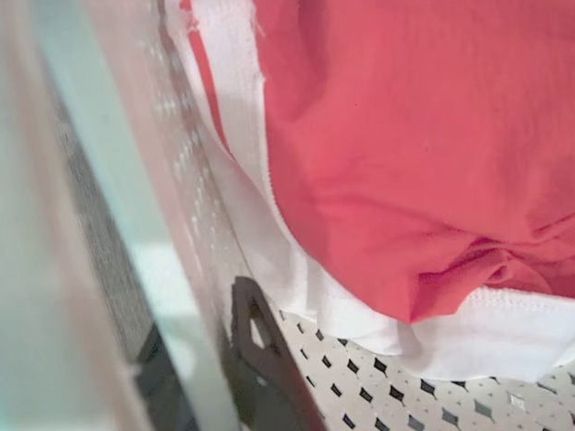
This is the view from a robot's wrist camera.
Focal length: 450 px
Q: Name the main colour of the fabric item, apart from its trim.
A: red
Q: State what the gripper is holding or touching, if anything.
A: nothing clearly visible
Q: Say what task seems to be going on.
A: handling laundry in a basket
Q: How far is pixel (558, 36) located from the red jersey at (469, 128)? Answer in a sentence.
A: The real-world distance between pixel (558, 36) and the red jersey at (469, 128) is approximately 3.1 cm.
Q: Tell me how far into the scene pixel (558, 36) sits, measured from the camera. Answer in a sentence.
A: Pixel (558, 36) sits 12.7 cm from the camera.
